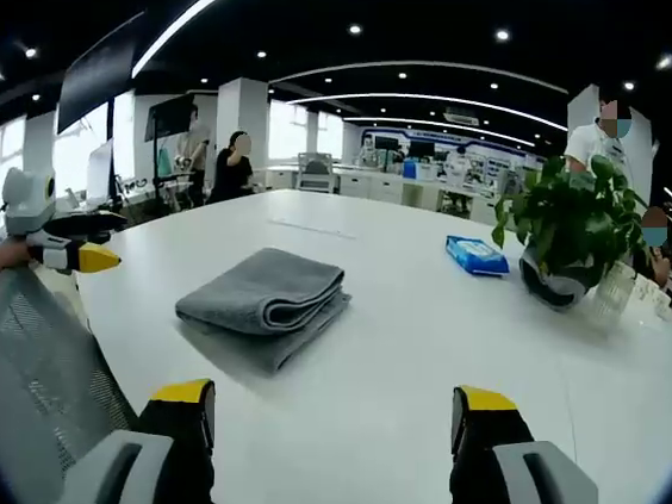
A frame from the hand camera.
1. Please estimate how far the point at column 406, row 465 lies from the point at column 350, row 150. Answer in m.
6.038 m
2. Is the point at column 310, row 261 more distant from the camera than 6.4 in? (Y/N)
Y
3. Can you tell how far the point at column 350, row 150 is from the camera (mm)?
5597 mm
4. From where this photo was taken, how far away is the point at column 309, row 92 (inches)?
179.6 in
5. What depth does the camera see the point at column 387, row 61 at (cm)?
313.3 cm
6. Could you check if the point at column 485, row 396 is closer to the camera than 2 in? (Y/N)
N
